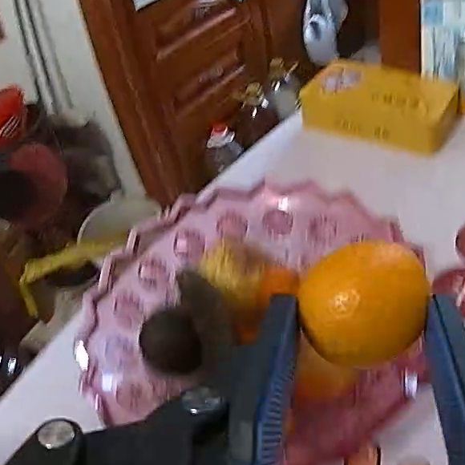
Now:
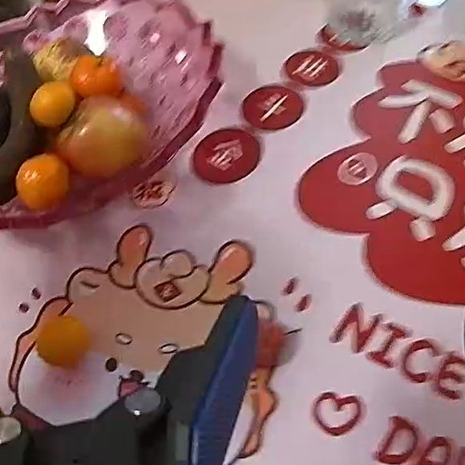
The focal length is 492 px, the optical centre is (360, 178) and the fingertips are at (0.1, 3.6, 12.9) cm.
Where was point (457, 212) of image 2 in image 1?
out of view
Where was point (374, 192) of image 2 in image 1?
out of view
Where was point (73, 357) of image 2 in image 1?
out of view
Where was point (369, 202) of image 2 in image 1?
out of view
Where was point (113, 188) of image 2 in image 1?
[337, 410]
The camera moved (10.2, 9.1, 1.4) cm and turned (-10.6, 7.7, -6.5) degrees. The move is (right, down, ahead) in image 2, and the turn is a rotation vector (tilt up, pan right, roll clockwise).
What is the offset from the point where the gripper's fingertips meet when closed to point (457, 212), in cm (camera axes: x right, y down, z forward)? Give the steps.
Match in image 1: out of view, so can't triangulate
Depth ≈ 38.4 cm
Right of the camera = (x − centre x) × depth ÷ focal length = (457 − 360) × 38.4 ÷ 492 = 7.6 cm
Down from the camera = (y − centre y) × depth ÷ focal length = (212 − 178) × 38.4 ÷ 492 = 2.7 cm
Offset = (right, down, depth) − fingertips = (7.6, 2.7, 38.4) − (0.1, 3.6, 12.9) = (7.5, -0.9, 25.5) cm
If I closed now, would that point be between the fingertips? no
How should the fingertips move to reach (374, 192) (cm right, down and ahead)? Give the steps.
Match in image 1: out of view, so can't triangulate
Depth ≈ 38.6 cm
Right of the camera = (x − centre x) × depth ÷ focal length = (374 − 360) × 38.6 ÷ 492 = 1.1 cm
Down from the camera = (y − centre y) × depth ÷ focal length = (192 − 178) × 38.6 ÷ 492 = 1.1 cm
Offset = (right, down, depth) − fingertips = (1.1, 1.1, 38.6) − (0.1, 3.6, 12.9) = (1.0, -2.5, 25.7) cm
If I closed now, would that point be between the fingertips? no
